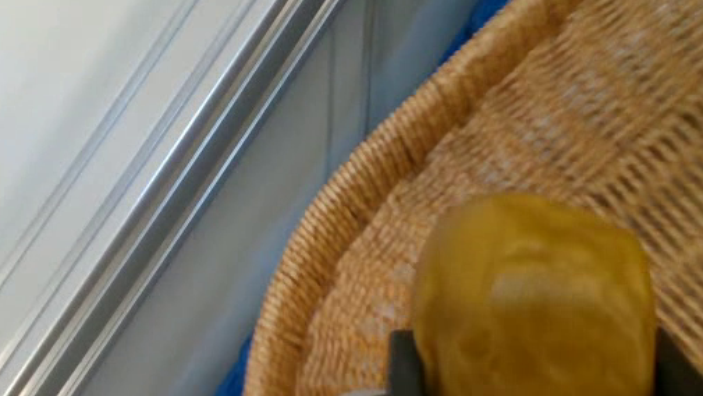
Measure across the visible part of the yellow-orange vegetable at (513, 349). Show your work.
Actual size ≈ 4.4 cm
Edge pixels: (419, 349), (654, 349)
Size in pixels = 654 − 419 = 235 px
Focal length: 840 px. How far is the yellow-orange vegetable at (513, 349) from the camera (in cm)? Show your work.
Distance from the camera = focal length × actual size ÷ size in pixels = 840 × 4.4 ÷ 235 = 15.7 cm
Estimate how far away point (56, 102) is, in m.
0.457
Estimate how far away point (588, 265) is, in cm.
15.3
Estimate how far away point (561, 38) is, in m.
0.290
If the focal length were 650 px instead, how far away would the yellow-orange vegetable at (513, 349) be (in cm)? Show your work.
Distance from the camera = focal length × actual size ÷ size in pixels = 650 × 4.4 ÷ 235 = 12.2 cm
